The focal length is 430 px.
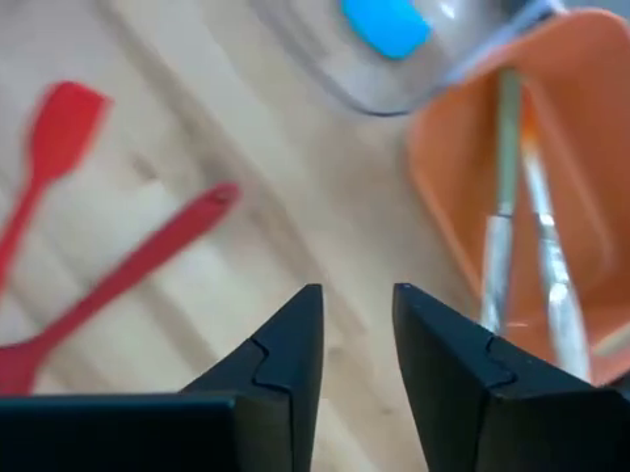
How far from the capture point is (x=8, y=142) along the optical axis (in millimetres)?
289

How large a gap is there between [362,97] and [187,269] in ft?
0.575

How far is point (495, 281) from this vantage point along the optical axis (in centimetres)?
27.5

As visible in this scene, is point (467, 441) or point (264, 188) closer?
point (467, 441)

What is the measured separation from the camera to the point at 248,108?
0.299m

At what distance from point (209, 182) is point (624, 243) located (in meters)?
0.310

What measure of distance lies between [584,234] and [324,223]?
202 mm

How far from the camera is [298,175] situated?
306mm

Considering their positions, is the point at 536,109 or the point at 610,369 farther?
the point at 536,109

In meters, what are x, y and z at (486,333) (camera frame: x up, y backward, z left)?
(-0.018, -0.077, -0.031)

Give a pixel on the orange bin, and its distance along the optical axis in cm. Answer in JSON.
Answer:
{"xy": [591, 156], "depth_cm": 30.5}

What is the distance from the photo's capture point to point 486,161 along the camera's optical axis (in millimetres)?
313

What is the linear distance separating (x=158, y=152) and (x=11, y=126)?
9.7 centimetres

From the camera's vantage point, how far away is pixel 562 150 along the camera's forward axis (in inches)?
12.40

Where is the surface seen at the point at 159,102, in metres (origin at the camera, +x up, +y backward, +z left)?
(0.091, -0.294, 0.107)

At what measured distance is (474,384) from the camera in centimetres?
6.3

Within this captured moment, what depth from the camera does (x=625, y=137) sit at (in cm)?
26.7
